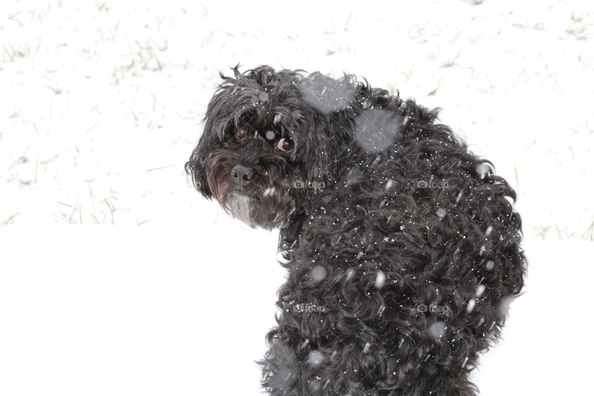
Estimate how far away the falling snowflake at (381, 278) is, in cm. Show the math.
Opposite edges: (382, 271), (378, 288)
Real size ≈ 7.0 cm
Size in the image = sqrt((382 - 378)^2 + (288 - 271)^2) = 17 px
Focal length ≈ 540 px
Depth = focal length * real size / size in the image = 540 * 7.0 / 17 = 222.4 cm
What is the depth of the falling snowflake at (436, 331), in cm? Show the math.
Opposite edges: (429, 329), (446, 329)
Real size ≈ 7.0 cm
Size in the image = 446 - 429 = 17 px
Depth = focal length * real size / size in the image = 540 * 7.0 / 17 = 222.4 cm
